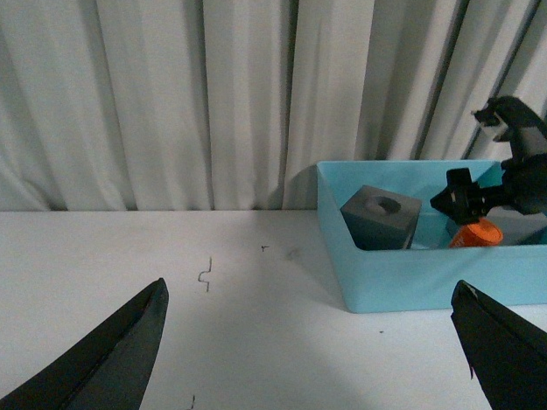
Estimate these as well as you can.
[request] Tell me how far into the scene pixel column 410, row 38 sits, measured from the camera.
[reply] 49.5 cm
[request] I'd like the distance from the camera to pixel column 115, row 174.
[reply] 58.3 cm
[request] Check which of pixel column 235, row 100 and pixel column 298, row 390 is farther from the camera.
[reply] pixel column 235, row 100
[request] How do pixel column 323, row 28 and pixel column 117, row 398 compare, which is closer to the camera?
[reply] pixel column 117, row 398
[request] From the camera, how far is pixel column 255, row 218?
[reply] 60.5 cm
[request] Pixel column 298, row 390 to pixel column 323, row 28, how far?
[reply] 43.1 cm
